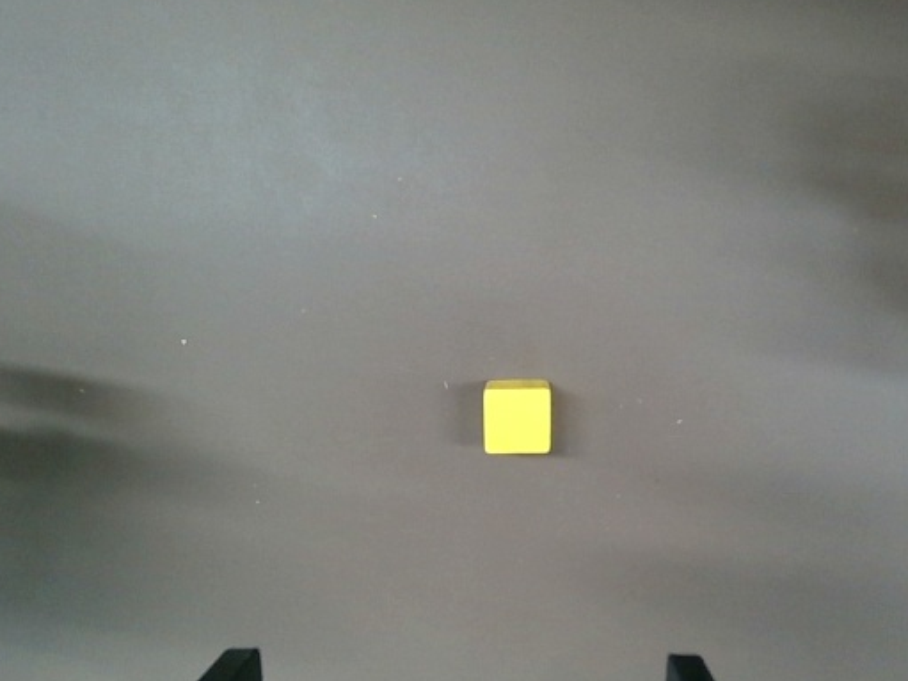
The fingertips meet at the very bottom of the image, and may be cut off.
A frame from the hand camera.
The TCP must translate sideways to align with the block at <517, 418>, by 1.5 centimetres right.
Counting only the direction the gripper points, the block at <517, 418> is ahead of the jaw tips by 35.7 centimetres.
